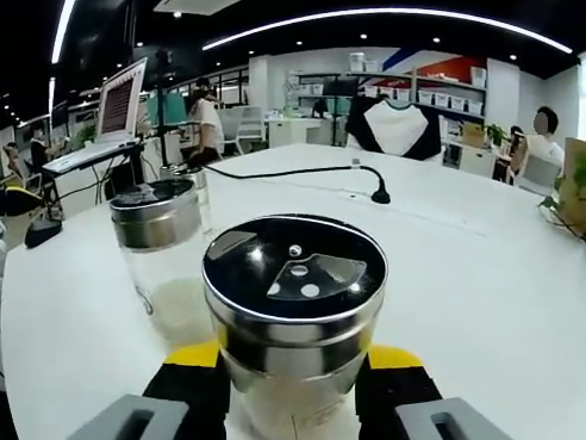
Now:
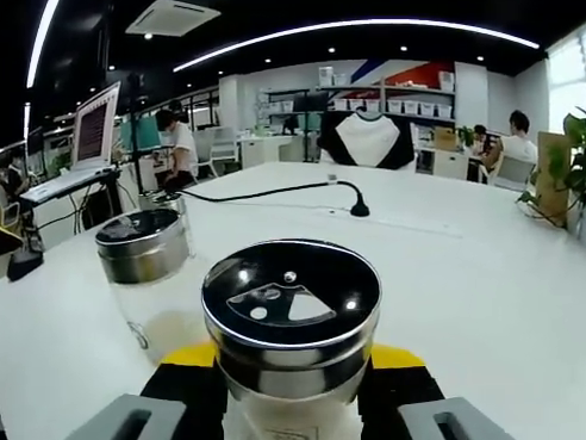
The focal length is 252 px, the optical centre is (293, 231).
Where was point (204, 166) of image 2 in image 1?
[230, 144]
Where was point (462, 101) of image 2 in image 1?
[493, 99]
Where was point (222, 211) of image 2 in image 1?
[243, 188]
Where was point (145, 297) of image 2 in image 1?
[154, 262]
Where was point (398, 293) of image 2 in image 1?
[410, 285]
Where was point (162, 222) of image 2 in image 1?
[179, 192]
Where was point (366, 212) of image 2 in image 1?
[386, 200]
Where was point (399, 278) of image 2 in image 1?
[413, 268]
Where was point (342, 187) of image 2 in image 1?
[364, 172]
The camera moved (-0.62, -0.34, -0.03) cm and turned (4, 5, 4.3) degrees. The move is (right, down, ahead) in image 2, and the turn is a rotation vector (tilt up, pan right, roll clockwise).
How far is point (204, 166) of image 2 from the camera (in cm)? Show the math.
Match in image 1: (230, 144)
Lens distortion: too large to triangulate
Depth by eye ≈ 236.6 cm
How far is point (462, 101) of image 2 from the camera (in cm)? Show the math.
Match in image 1: (493, 99)
Lens distortion: too large to triangulate
Depth by eye ≈ 340.4 cm
